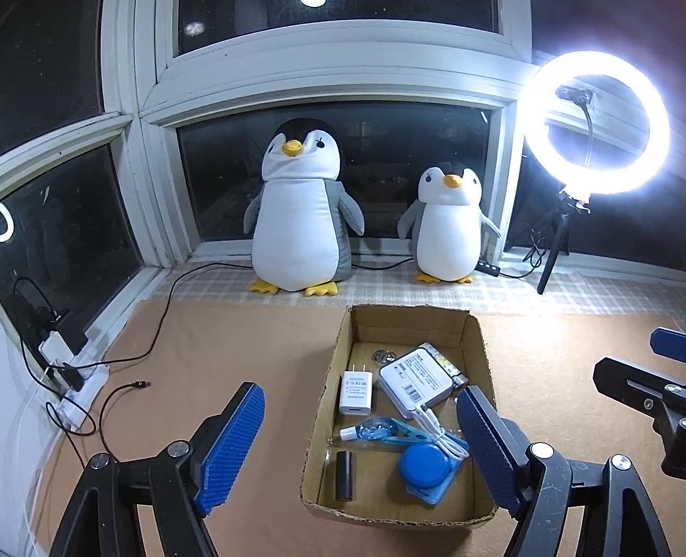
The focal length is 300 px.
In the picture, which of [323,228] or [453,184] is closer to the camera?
[453,184]

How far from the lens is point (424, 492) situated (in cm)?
22.9

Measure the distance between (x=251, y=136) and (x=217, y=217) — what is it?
0.208 meters

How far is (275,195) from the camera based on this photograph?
475mm

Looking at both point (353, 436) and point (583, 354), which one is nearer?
point (353, 436)

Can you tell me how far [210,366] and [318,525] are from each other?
26.6cm

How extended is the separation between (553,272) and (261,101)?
0.684 m

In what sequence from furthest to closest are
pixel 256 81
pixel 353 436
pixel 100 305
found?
pixel 100 305, pixel 256 81, pixel 353 436

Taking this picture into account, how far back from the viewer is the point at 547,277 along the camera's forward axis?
48.2cm

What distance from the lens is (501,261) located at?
0.585m

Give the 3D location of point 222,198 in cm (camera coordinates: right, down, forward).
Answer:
(-27.0, -18.2, 62.6)

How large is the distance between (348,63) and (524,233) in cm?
47.1

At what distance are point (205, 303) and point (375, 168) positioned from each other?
0.407m

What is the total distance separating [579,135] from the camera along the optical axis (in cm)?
39.6

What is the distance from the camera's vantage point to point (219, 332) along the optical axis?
17.83 inches

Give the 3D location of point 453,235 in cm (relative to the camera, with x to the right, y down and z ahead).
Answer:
(18.1, -7.3, 47.6)

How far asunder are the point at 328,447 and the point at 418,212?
0.391 meters

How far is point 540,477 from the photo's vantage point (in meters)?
0.054

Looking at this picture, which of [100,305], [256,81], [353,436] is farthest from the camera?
[100,305]

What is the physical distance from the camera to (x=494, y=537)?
7.19 inches

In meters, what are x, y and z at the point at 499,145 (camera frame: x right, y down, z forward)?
(0.275, -0.246, 0.459)

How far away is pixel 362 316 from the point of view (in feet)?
1.322
